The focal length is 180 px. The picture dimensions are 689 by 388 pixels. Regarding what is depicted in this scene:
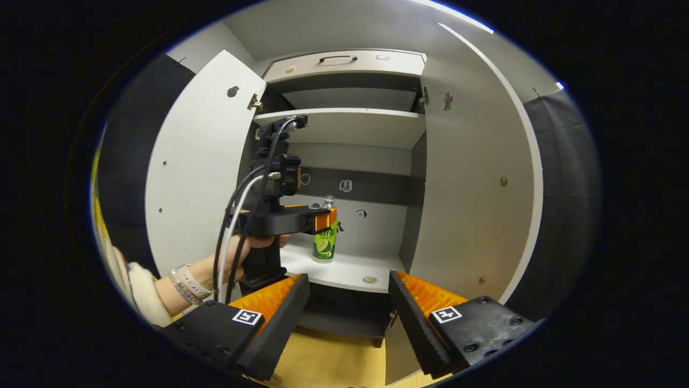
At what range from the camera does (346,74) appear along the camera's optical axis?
358 millimetres

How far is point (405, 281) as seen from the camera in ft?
0.388

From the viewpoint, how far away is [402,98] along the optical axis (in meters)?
0.457

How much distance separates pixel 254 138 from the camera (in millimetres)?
429

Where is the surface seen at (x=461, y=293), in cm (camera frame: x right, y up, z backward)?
(12.0, -11.3, -12.1)

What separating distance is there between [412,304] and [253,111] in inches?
21.64

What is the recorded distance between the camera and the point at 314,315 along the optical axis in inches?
16.66

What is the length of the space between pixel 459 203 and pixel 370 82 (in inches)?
17.64

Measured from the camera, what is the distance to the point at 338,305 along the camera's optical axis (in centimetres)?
49.2

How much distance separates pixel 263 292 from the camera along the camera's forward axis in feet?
0.329

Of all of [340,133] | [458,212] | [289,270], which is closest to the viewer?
[458,212]

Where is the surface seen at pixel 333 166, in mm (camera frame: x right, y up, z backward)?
(-43, 124, -576)

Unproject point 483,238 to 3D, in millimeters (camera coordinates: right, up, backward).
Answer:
(127, -42, -117)

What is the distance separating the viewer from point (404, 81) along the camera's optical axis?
1.165 feet

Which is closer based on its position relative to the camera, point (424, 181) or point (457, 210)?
point (457, 210)

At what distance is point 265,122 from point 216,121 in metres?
0.167

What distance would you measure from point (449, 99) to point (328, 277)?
0.458 m

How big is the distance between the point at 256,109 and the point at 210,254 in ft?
1.512

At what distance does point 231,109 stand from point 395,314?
0.696 m

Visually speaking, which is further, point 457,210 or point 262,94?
point 262,94

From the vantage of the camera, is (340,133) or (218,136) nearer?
(218,136)

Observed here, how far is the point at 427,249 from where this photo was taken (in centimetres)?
25.7

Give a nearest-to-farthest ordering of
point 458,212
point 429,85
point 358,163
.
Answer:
point 458,212
point 429,85
point 358,163
